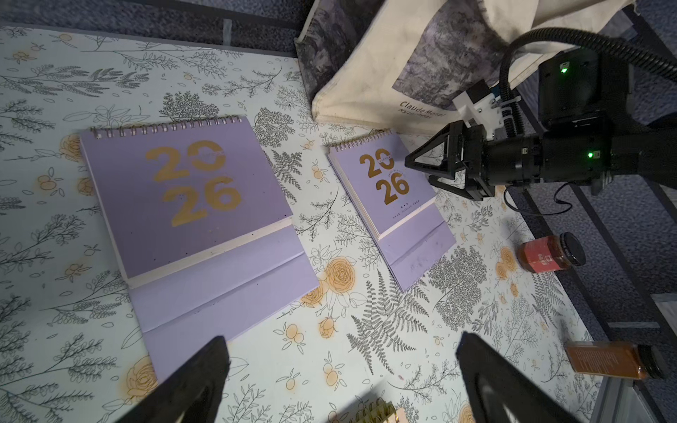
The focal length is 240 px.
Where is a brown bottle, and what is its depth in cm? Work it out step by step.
Position in the image: (604, 361)
Edges: (613, 376), (617, 341)
Apparent size = √((617 − 613)² + (376 − 341)²) = 35 px
Physical size ≈ 5.4 cm
Depth = focal length × physical size ÷ apparent size = 240 × 5.4 ÷ 35 = 37.0 cm
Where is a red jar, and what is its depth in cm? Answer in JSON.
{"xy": [546, 254], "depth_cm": 43.1}
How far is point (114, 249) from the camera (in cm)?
19.7
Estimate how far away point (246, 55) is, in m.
0.35
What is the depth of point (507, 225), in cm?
50.7
